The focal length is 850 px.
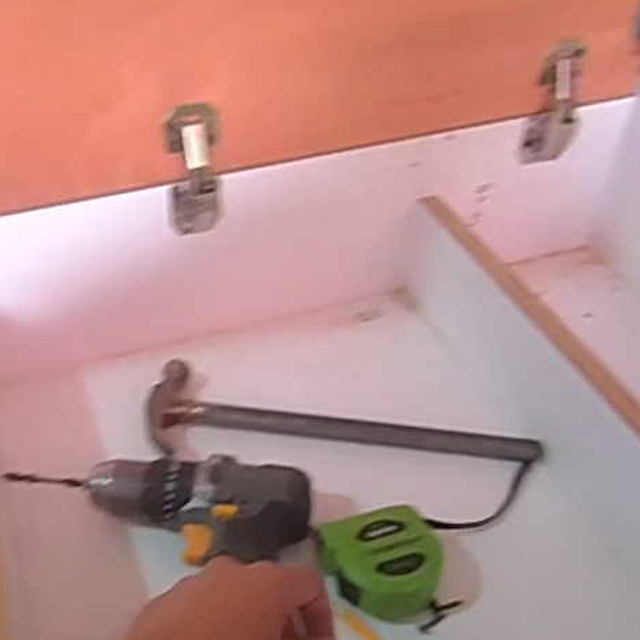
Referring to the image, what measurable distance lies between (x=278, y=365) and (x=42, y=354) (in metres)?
0.208

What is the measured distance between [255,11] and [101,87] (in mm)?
121

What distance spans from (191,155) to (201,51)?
0.072 meters

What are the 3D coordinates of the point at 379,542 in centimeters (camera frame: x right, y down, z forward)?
(4.0, 15.1, 56.7)

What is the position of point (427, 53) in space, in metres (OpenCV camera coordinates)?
(0.082, -0.206, 0.705)

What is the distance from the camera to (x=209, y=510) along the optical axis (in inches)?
22.48

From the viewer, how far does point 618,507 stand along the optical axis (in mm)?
643

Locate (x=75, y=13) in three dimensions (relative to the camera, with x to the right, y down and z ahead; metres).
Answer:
(-0.161, -0.199, 0.569)

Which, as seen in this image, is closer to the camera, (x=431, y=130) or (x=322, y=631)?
(x=322, y=631)

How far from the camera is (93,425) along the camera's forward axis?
688 mm

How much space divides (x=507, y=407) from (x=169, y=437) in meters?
0.284

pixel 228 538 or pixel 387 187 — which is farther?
pixel 387 187

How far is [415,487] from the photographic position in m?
0.662

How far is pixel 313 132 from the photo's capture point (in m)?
0.711

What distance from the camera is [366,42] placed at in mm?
678

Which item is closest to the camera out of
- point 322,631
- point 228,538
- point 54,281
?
point 322,631

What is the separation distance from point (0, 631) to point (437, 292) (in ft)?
1.709

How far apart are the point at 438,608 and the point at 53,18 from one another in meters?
0.470

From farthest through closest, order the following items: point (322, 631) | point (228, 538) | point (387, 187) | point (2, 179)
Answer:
point (387, 187), point (2, 179), point (228, 538), point (322, 631)

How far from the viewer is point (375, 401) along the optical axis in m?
0.757

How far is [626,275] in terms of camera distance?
890 mm

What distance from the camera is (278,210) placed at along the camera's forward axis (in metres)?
0.752

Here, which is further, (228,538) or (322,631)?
(228,538)
